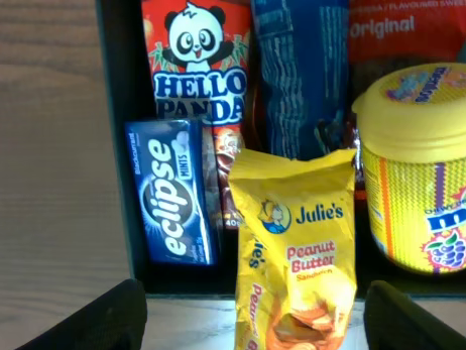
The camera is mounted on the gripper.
1. Which of the yellow packet near (x=292, y=195) or the blue packet near (x=170, y=142) would a right-to-left scan of the image pass over second?
the blue packet
2. Suppose the container near (x=430, y=111) moved straight down the image without any sideways drift. Would it end up in the right half of the frame?
yes
3. Taking image rows numbered from the bottom, is the row of the yellow packet near (x=292, y=195) minus the row of the blue packet near (x=170, y=142) positive or negative?
negative
4. Turned a quarter turn clockwise, would the blue packet near (x=170, y=142) sit above the yellow packet near (x=292, y=195) in the picture?
yes
5. With pixel rows counted downward from the top edge, which has the larger row number, the blue packet near (x=170, y=142) or the yellow packet near (x=292, y=195)?
the yellow packet
